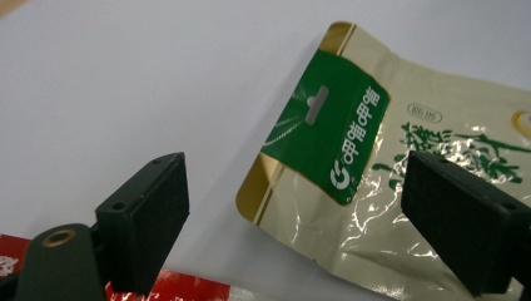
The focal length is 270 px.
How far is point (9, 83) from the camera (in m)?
0.19
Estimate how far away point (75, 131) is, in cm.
16.5
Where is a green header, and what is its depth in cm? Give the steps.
Position in the image: (328, 134)
Endpoints: (288, 100), (372, 147)
Size in pixels = √((372 − 288)² + (147 − 100)²) = 96 px
Physical size ≈ 4.9 cm
Distance = focal length × physical size / size in pixels = 270 × 4.9 / 96 = 13.8 cm
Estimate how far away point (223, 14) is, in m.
0.20
